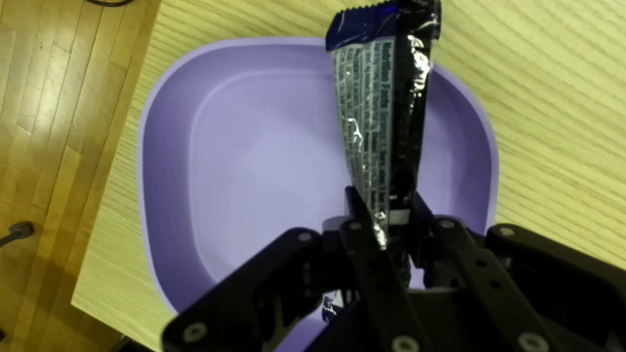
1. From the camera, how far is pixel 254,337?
From where the picture was taken, pixel 254,337 is about 0.081 meters away.
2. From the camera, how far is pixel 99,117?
From where the picture was taken, pixel 99,117 is about 1.066 meters away.
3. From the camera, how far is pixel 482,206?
From where the picture was taken, pixel 482,206 is about 0.172 meters away.
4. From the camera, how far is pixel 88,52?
From where the picture was taken, pixel 88,52 is about 1.014 meters away.
